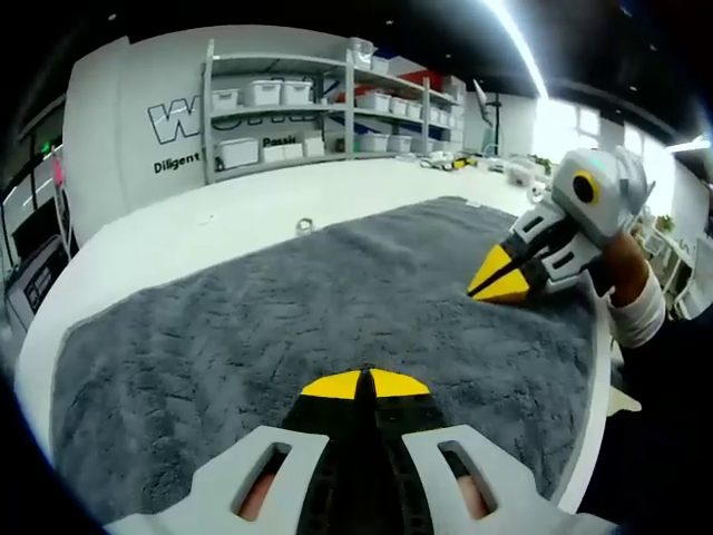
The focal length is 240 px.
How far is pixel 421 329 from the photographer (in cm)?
16.9

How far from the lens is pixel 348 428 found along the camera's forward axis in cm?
6.7

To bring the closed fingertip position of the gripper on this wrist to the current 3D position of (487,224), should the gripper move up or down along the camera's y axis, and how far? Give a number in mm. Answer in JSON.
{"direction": "up", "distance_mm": 120}

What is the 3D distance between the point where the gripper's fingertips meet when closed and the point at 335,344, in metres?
0.04

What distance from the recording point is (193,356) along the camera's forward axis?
0.15m

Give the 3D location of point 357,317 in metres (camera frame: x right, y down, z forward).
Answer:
(-0.003, 0.040, 0.187)

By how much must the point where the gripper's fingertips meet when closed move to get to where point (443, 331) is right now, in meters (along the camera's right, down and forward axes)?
(0.065, -0.002, 0.039)

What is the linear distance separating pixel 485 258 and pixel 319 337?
0.678 ft

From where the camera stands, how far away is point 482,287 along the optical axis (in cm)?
19.4

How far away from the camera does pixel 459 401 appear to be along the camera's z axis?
11.1cm

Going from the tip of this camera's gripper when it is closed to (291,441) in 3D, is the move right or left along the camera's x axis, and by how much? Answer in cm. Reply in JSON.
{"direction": "left", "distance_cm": 2.0}

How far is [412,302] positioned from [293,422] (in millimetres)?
148

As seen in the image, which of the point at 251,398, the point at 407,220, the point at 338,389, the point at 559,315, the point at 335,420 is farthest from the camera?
the point at 407,220

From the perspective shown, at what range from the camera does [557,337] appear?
5.22 inches

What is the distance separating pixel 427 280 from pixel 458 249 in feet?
0.28

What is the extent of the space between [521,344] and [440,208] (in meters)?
0.33

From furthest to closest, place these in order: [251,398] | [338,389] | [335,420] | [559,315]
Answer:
[559,315], [251,398], [338,389], [335,420]

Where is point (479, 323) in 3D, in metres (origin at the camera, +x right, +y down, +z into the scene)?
(0.094, 0.045, 0.165)

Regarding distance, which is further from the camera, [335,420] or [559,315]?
[559,315]

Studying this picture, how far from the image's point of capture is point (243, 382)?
0.13 meters

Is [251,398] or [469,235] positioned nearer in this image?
[251,398]

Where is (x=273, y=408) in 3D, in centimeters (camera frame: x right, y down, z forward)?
(-5.3, 8.6, 11.7)

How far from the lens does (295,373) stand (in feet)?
0.46

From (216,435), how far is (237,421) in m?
0.02

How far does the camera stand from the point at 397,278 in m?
0.23

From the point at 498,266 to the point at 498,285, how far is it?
0.02 meters
